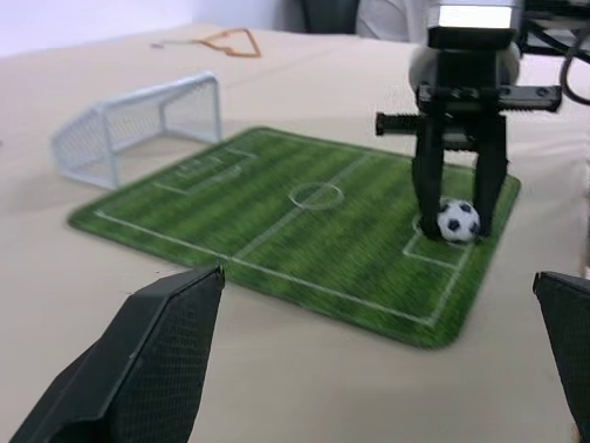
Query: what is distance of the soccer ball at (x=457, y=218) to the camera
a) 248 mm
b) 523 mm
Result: a
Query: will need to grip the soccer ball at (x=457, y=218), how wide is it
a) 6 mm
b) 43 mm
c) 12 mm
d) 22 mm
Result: d
